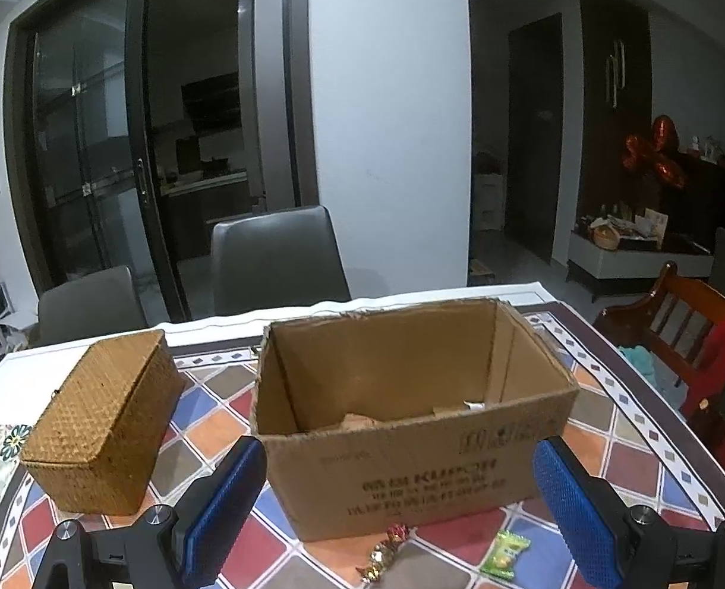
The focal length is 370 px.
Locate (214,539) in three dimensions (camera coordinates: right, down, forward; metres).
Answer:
(-0.037, 0.056, 0.067)

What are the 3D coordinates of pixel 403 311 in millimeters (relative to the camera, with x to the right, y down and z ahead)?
(39, 16, 346)

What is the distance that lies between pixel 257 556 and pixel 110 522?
0.645ft

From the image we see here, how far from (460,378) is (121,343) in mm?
475

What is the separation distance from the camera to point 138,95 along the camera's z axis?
1163mm

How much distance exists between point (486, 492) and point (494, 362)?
0.148 metres

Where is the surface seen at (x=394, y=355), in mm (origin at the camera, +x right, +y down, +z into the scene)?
(32, 62, 364)

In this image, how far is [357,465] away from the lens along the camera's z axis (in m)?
0.224

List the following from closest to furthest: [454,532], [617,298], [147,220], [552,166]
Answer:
[454,532] → [147,220] → [617,298] → [552,166]

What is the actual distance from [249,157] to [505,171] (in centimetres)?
272.5

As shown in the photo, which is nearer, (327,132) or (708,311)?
(708,311)

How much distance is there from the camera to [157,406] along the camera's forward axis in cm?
41.0

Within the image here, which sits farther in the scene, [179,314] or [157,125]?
[157,125]

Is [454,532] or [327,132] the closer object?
[454,532]

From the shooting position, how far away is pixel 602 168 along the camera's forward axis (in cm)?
204.8

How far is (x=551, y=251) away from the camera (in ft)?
8.800

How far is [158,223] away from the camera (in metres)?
1.421

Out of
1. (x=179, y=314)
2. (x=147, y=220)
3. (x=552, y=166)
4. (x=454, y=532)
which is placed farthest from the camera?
(x=552, y=166)

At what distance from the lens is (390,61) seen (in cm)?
114.9

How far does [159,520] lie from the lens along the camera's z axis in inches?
2.48

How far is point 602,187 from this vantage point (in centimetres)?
210.8

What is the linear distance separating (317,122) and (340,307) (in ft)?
2.831

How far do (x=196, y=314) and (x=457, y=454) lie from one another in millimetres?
2527
